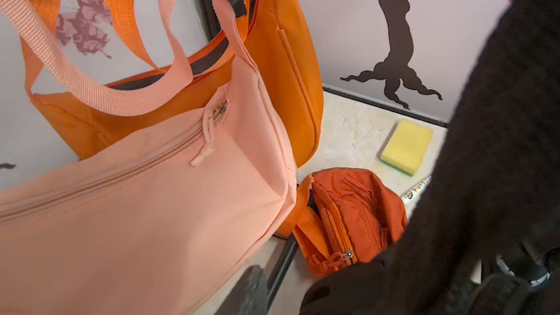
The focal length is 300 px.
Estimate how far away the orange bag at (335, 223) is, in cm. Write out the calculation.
Real span ≈ 15.3 cm
Endpoints: (303, 253), (381, 181)
Apparent span = sqrt((381 - 303)^2 + (253 - 181)^2) = 106 px
Distance from the camera = focal length * real span / apparent span = 300 * 15.3 / 106 = 43.3 cm
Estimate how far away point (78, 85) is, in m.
0.201
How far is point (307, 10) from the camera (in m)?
0.733
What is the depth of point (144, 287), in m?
0.206
